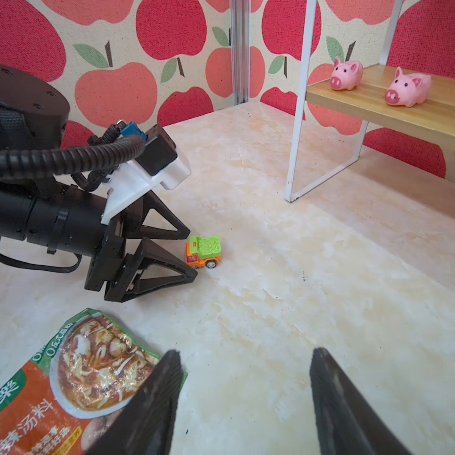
> Could you tell me the width of the truck (centimeters)? Roughly is fine.
4
> Please tell me whether the packet or the truck is farther from the camera.
truck
